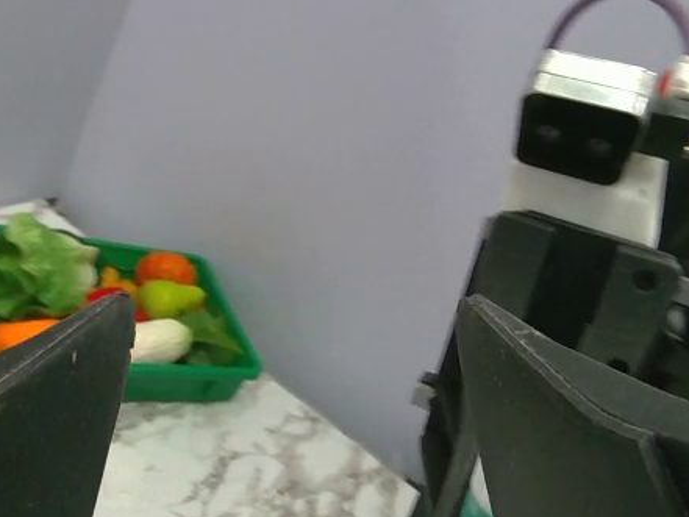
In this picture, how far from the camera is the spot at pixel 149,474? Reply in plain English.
The camera sees the spot at pixel 149,474 at a depth of 24.5 inches.

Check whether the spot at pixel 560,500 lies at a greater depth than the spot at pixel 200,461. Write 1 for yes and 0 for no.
0

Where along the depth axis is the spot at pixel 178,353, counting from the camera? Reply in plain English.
In this image, the depth of the spot at pixel 178,353 is roughly 27.3 inches.

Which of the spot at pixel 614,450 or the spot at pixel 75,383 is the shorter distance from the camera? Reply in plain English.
In the depth comparison of the spot at pixel 614,450 and the spot at pixel 75,383, the closer one is the spot at pixel 614,450.

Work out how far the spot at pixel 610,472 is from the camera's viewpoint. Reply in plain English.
The scene depth at the spot at pixel 610,472 is 2.9 inches.

